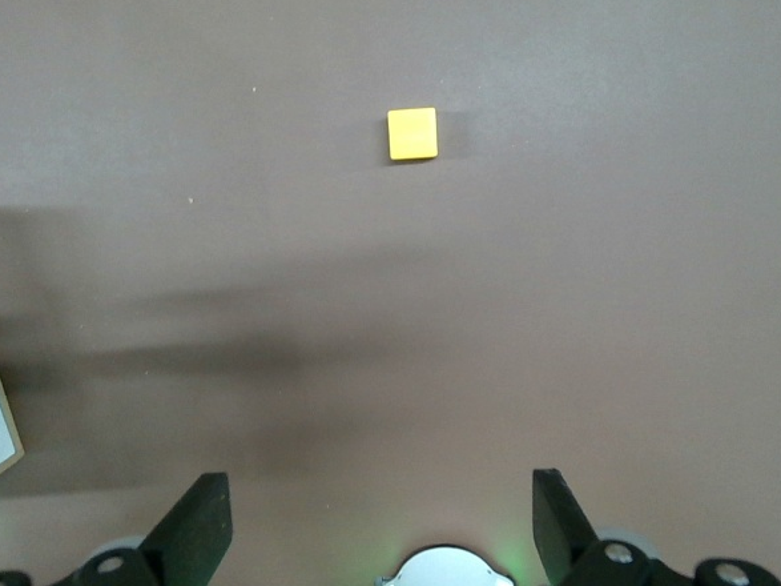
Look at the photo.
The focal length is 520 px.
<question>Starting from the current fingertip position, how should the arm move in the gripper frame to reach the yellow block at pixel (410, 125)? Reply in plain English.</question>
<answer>Estimate: 9 mm to the right, 189 mm up and 407 mm forward.</answer>
